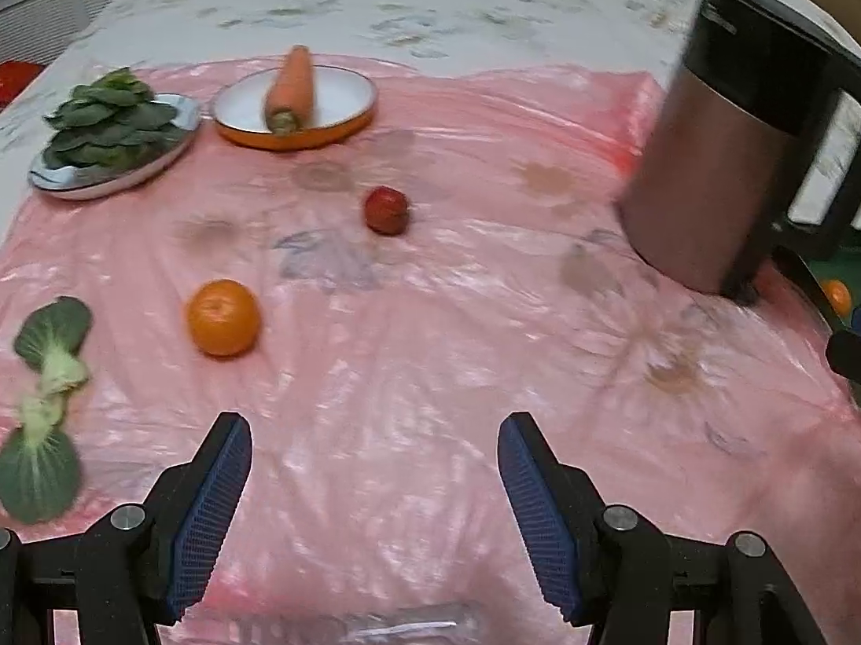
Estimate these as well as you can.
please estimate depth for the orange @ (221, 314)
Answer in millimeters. 266 millimeters
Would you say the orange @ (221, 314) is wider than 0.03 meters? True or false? true
